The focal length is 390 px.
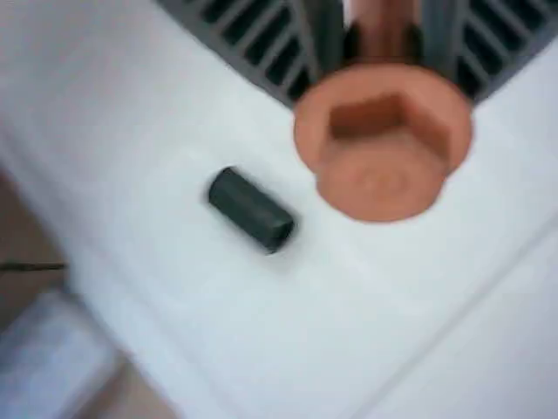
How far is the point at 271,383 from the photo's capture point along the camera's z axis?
30.1 centimetres

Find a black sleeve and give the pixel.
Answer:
(250, 210)

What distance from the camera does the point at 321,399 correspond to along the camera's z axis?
308 millimetres

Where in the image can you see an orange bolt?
(383,145)
